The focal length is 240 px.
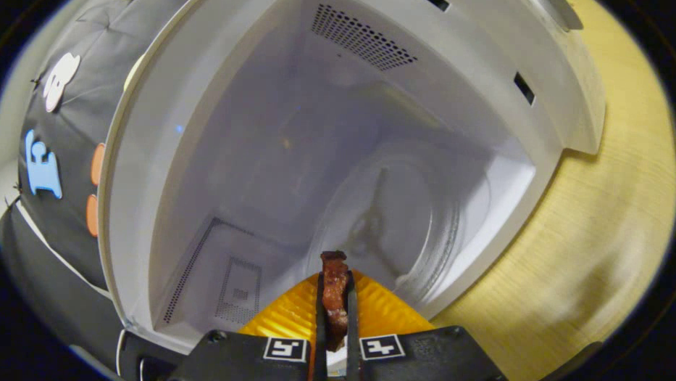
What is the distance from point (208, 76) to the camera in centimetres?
5.9

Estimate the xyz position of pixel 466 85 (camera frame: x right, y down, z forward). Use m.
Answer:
(0.063, -0.057, 0.089)

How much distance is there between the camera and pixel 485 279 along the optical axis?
14.9 centimetres

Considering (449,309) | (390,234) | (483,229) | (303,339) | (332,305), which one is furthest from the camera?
(390,234)

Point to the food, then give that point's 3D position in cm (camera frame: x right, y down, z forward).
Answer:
[335, 284], at (-0.1, 5.6, 11.3)

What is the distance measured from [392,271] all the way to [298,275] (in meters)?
0.156

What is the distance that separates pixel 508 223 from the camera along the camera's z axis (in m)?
0.121

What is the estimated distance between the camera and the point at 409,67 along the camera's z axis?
10.5cm

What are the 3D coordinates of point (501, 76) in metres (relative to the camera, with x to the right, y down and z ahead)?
(0.079, -0.060, 0.077)

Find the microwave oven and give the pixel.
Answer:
(367,62)

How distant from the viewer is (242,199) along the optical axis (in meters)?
0.374

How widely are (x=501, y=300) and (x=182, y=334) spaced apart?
9.80 inches

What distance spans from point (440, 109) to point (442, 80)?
0.040 metres

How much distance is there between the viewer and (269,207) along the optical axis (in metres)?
0.390

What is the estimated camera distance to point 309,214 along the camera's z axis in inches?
15.83

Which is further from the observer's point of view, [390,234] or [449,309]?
[390,234]

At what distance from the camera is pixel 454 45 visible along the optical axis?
0.233 feet

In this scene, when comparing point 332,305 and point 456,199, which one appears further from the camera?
point 456,199

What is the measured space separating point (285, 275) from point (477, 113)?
1.045ft
